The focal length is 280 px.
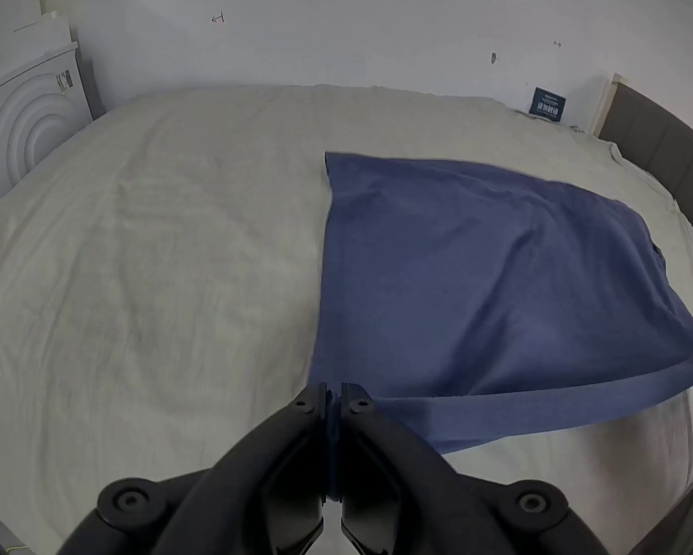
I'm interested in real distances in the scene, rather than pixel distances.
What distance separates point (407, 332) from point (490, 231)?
0.568 feet

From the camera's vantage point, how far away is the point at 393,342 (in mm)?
219

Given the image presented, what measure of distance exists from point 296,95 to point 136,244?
0.605m

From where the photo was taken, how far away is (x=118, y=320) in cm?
21.3

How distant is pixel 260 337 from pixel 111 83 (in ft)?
4.399

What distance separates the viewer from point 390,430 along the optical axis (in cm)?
7.7

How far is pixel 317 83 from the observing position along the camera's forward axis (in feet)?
2.764

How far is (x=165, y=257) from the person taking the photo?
0.872ft

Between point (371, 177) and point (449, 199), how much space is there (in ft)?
0.346

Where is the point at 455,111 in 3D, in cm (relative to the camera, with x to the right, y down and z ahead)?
(30.8, -45.5, 66.3)

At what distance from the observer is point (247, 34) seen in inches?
26.93

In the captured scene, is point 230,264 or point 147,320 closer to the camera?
point 147,320

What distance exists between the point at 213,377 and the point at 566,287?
14.50 inches

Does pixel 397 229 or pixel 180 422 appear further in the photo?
pixel 397 229

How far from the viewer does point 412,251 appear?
283 mm

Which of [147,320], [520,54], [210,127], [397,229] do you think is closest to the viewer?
[147,320]

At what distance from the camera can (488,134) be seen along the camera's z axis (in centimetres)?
56.7

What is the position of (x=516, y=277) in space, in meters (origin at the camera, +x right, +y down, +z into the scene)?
(0.179, 0.002, 0.266)

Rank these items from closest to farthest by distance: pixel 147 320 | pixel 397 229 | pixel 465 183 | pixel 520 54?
1. pixel 147 320
2. pixel 397 229
3. pixel 465 183
4. pixel 520 54

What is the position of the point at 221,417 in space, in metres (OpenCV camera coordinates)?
(-0.090, 0.104, 0.179)

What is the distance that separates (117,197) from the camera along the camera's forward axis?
0.326 metres

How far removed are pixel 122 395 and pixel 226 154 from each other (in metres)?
0.383

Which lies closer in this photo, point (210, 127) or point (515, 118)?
point (210, 127)
